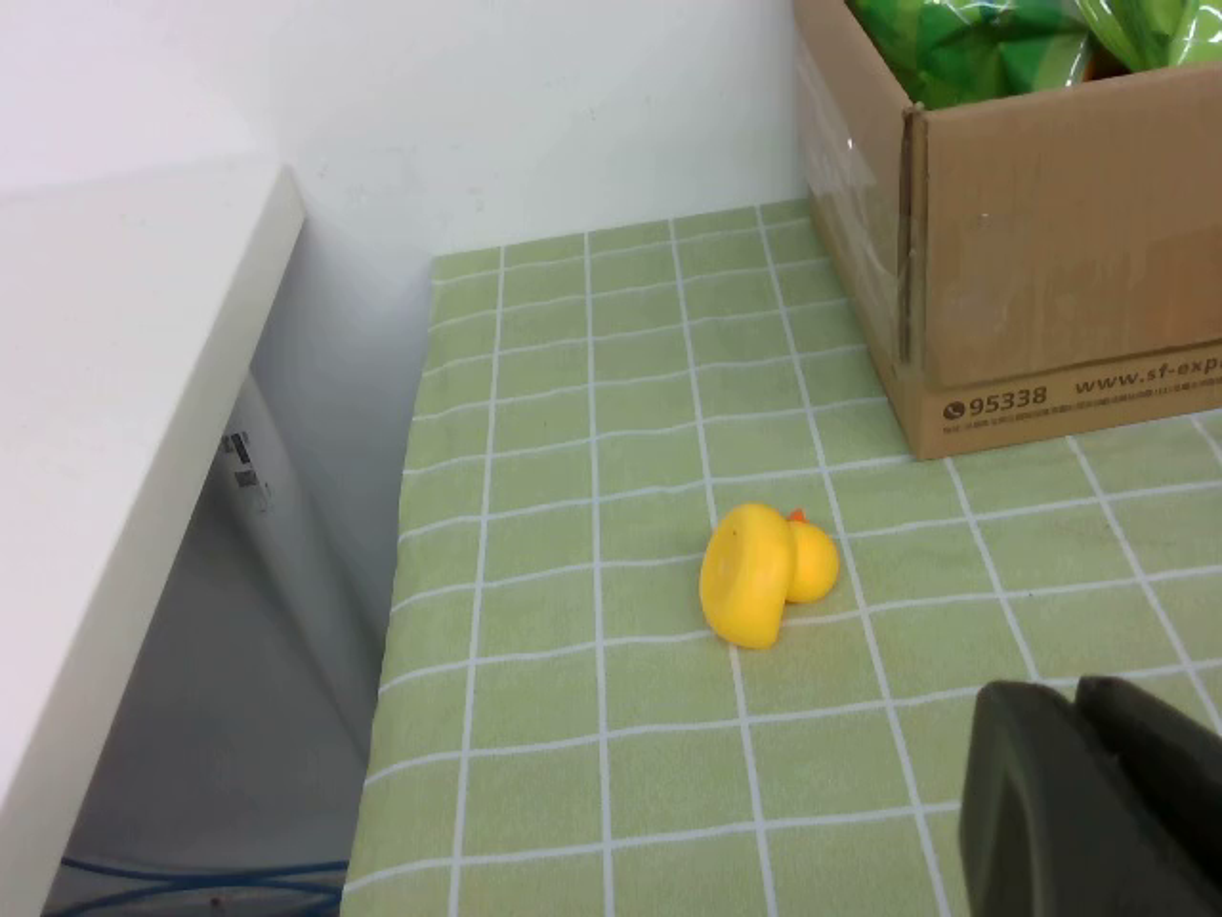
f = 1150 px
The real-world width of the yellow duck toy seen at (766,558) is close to 5.1 centimetres.
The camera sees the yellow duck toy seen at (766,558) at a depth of 40.0 centimetres.
